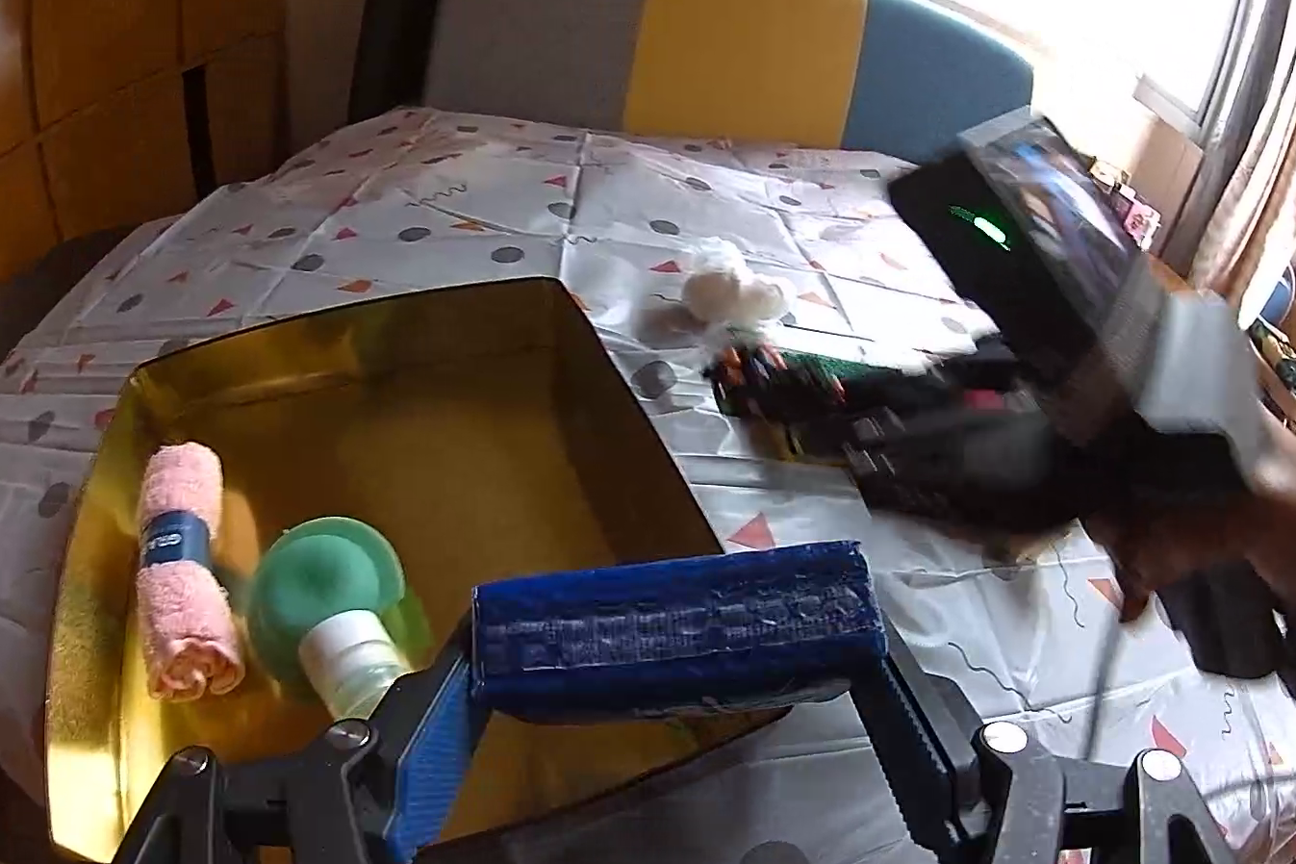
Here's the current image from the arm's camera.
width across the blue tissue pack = 0.027 meters
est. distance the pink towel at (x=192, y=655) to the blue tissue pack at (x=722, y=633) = 0.208 meters
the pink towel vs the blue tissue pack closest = the blue tissue pack
